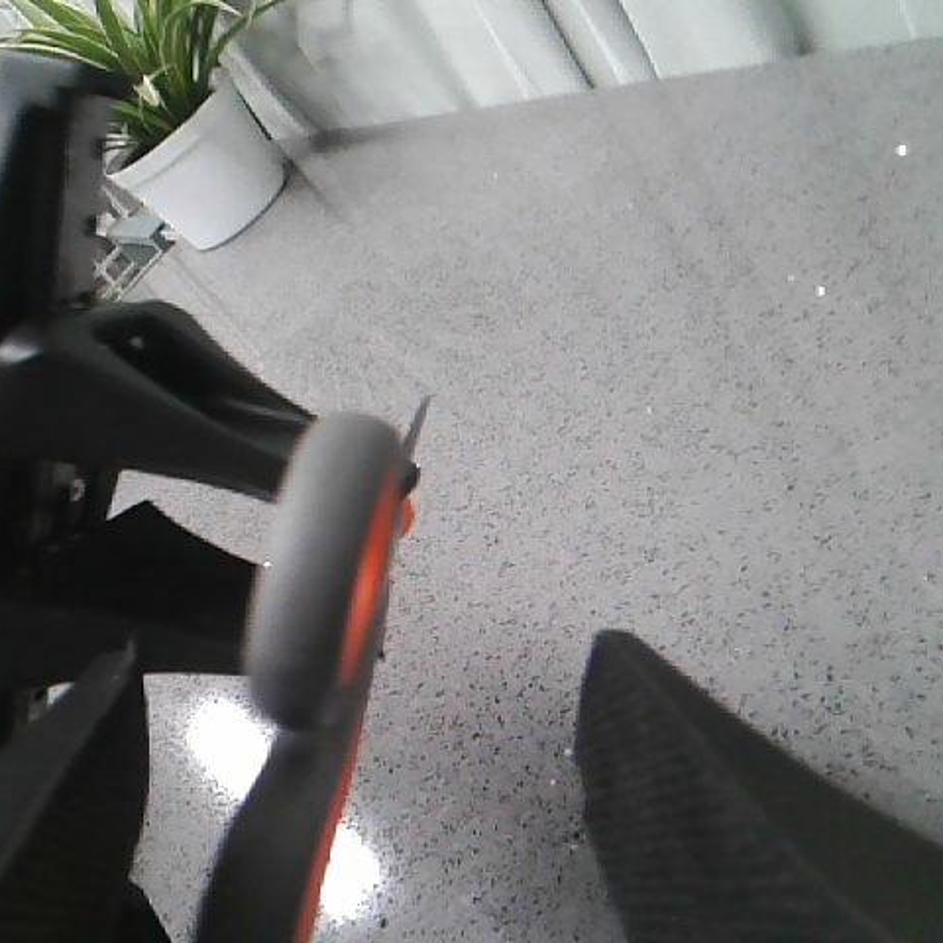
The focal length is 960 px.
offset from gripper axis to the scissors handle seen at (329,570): 0 centimetres left; 2 centimetres up
